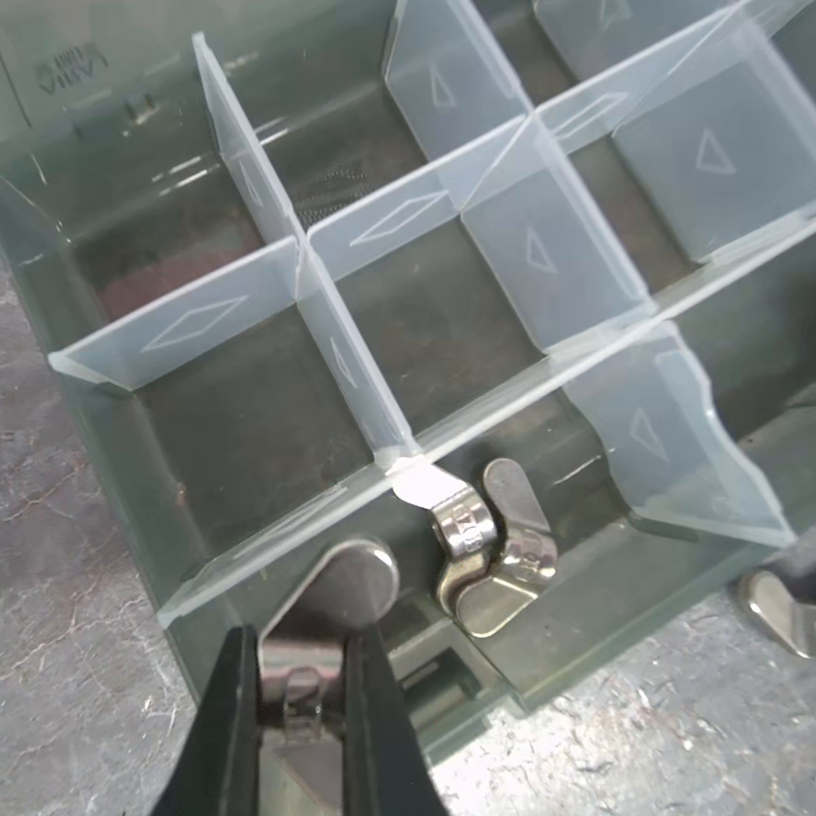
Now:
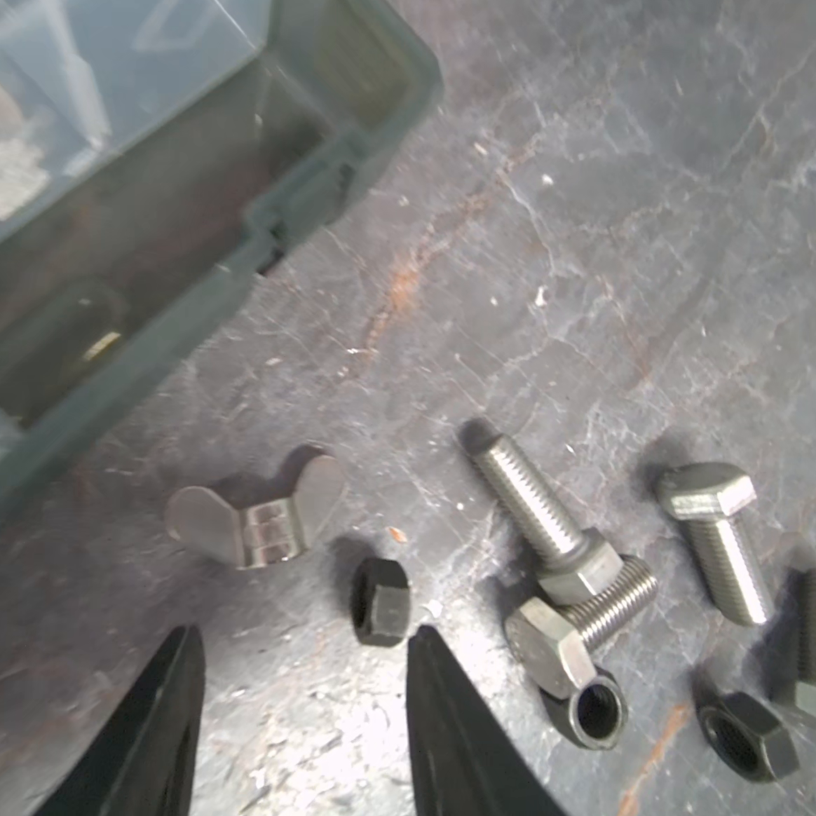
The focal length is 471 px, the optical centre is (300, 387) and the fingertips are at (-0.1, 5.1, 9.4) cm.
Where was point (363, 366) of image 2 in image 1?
out of view
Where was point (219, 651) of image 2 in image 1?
[738, 711]
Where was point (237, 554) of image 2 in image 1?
[791, 639]
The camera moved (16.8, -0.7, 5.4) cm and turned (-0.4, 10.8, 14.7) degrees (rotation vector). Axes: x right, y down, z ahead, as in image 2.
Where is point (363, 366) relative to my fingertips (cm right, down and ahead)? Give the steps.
In image 1: out of view, so can't triangulate
Depth ≈ 16.4 cm
Right of the camera = (x - centre x) · depth / focal length = (363 - 300) · 16.4 / 471 = 2.2 cm
Down from the camera = (y - centre y) · depth / focal length = (366 - 387) · 16.4 / 471 = -0.7 cm
From the fingertips = (right, down, depth) - fingertips = (2.2, -0.7, 16.4) - (-0.1, 5.1, 9.4) = (2.3, -5.8, 7.0) cm
Is that point where the fingertips would close? no
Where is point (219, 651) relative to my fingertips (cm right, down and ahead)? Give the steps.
In image 1: (738, 711)
Lens distortion: small
With the camera's turn undone = (738, 711) rotated by (0.4, -10.8, -14.7) degrees = (649, 566)
Shift in x = 649 - 219 = 430 px
Pixels from centre = 649 - 300 = 349 px
Depth = (focal length · move right - pixels from centre · move ahead) / shift = (471 · 16.8 - 349 · 5.4) / 430 = (7912.8 - 1884.6) / 430 = 6028.2 / 430 = 14.0 cm
Right of the camera ≈ -2.4 cm
Down from the camera ≈ 7.4 cm
From the fingertips = (right, down, depth) - fingertips = (-2.4, 7.4, 14.0) - (-0.1, 5.1, 9.4) = (-2.3, 2.3, 4.6) cm
Is that point where the fingertips would close? no
